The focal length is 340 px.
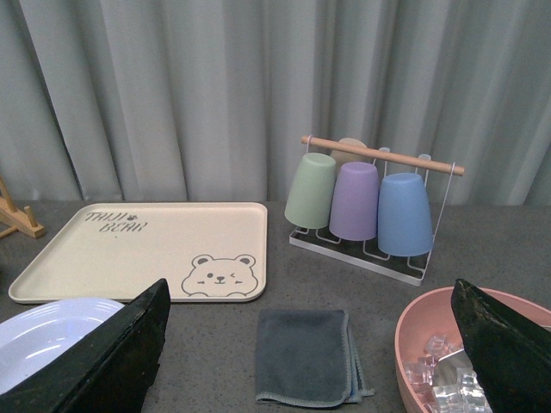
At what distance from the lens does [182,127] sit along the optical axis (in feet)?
2.25

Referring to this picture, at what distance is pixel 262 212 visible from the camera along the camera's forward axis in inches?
27.40

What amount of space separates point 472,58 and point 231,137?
1.557ft

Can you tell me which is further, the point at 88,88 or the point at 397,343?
the point at 88,88

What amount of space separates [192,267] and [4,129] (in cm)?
48.0

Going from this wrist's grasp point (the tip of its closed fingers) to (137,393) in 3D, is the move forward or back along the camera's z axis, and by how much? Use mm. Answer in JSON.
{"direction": "back", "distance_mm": 20}

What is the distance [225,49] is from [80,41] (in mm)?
255

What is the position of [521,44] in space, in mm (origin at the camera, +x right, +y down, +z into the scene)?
(434, -295, 602)

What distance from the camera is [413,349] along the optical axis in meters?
0.37

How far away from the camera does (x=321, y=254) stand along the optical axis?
58.8 centimetres

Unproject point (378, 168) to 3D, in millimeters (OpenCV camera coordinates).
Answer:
(160, -67, 535)

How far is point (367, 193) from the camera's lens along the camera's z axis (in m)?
0.50

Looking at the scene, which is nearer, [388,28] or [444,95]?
[388,28]

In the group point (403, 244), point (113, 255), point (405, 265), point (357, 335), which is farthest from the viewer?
point (113, 255)

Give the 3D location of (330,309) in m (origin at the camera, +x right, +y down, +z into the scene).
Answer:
(0.076, 0.138, 0.480)

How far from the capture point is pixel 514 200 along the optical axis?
740mm

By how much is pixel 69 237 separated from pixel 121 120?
243mm

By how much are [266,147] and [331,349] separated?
43.9 cm

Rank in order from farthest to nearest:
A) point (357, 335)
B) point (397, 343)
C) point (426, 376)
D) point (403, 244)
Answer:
point (403, 244) > point (357, 335) > point (426, 376) > point (397, 343)

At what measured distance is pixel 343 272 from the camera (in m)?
0.55

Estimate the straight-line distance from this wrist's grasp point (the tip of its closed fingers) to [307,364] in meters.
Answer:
0.33

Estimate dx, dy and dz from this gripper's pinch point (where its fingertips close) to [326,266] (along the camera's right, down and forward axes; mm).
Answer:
(75, 68, 461)

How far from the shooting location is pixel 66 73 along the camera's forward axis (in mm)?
595

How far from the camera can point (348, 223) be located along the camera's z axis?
1.711 feet

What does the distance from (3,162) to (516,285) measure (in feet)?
3.23

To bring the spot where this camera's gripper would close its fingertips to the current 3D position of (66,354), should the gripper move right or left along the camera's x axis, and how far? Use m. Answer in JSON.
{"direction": "left", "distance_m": 0.050}

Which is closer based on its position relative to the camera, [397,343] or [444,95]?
[397,343]
